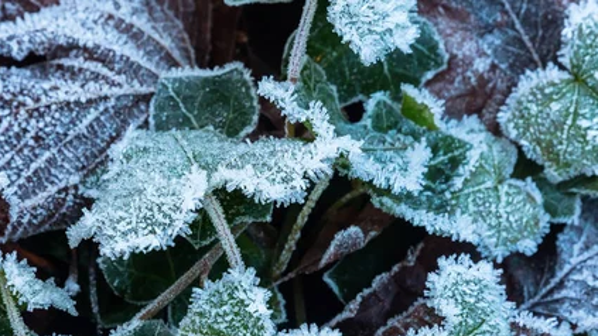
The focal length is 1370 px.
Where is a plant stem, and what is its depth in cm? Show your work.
Pixel: (299, 229)
Endpoints: (273, 278), (324, 178)
Size in the image = √((324 − 273)² + (278 − 178)²) = 112 px
Actual size ≈ 2.5 cm
Distance from the camera = focal length × actual size ÷ size in the image = 1370 × 2.5 ÷ 112 = 30.6 cm
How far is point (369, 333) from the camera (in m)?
0.320
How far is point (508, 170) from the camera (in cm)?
31.8
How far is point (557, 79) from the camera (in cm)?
31.9
